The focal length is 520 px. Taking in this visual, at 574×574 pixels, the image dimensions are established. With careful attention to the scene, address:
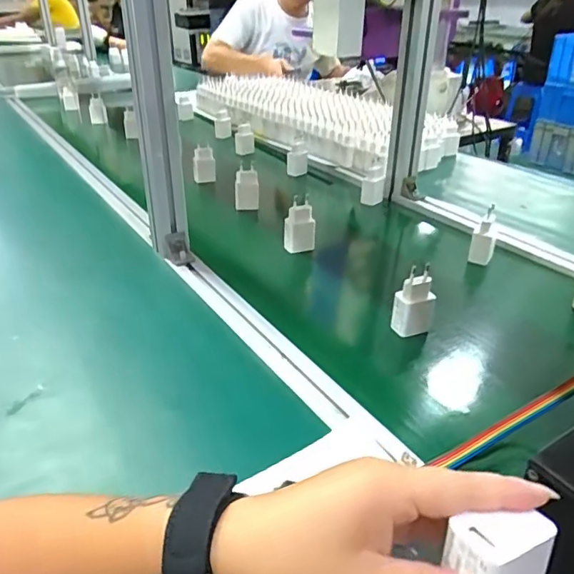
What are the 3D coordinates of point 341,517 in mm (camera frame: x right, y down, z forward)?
(22, 93, 210)

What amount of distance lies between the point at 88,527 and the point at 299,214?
52.8 cm

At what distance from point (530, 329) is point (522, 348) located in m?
0.03

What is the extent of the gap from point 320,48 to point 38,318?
1.10 metres

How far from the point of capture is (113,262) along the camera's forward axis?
75.0cm

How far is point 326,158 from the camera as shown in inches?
41.98

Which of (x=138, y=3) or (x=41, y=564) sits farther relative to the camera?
(x=138, y=3)

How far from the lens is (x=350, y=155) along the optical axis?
105.9cm

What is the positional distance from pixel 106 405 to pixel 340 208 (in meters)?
0.86

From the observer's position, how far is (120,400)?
47.4 cm

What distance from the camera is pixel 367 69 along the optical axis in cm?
158.4

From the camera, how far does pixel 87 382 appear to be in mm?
500

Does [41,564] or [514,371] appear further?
[514,371]

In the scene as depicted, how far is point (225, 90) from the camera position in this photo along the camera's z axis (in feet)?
4.73

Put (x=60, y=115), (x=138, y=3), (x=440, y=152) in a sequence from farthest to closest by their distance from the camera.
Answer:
(x=60, y=115), (x=440, y=152), (x=138, y=3)

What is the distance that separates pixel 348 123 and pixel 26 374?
774 mm

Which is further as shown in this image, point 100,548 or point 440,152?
point 440,152

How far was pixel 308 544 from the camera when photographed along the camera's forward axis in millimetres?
209

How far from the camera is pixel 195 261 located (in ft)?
2.33

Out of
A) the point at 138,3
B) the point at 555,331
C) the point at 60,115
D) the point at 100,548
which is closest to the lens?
the point at 100,548

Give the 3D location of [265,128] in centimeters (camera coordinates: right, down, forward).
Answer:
(-5.3, -38.3, 126.4)

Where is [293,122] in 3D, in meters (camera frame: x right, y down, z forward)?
(0.015, -0.374, 1.190)

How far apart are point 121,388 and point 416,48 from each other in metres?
0.66
